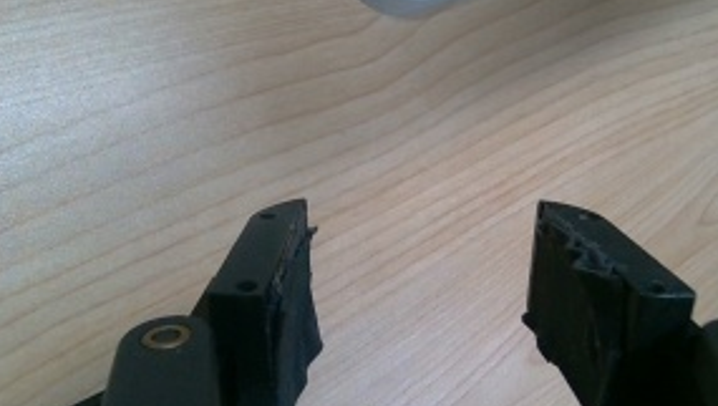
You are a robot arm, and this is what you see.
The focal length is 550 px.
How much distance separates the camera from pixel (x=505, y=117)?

approx. 20.0 cm

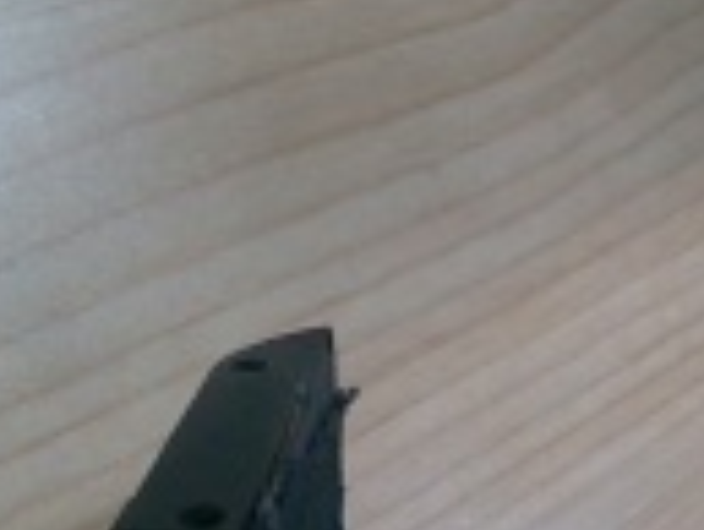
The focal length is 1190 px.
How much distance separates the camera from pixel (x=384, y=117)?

approx. 16.2 cm

